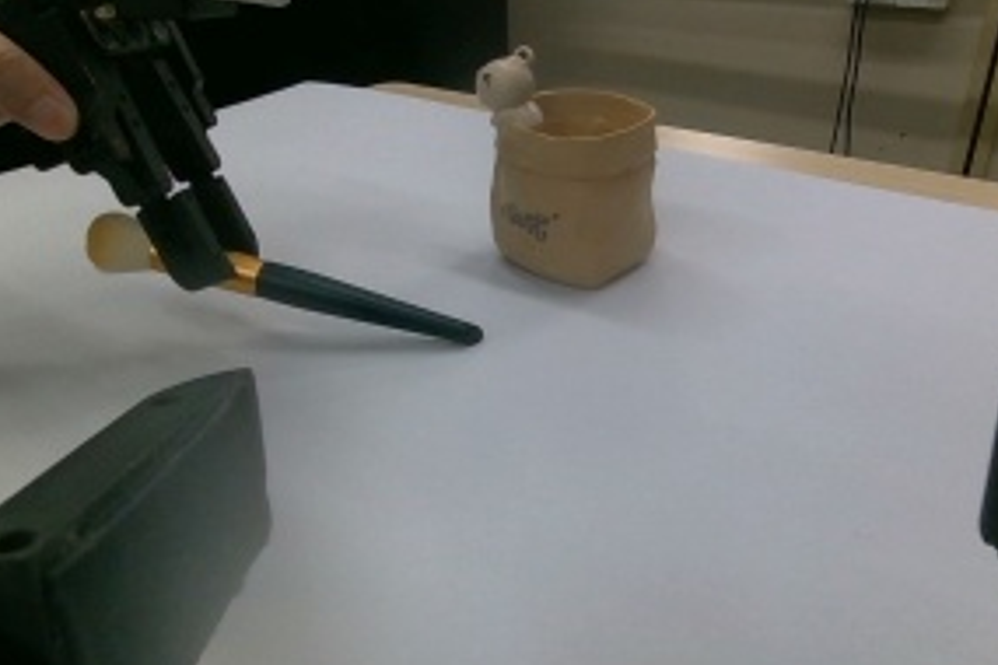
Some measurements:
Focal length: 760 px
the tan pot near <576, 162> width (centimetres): 7.6
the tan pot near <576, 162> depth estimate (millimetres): 334
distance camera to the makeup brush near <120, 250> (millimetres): 311
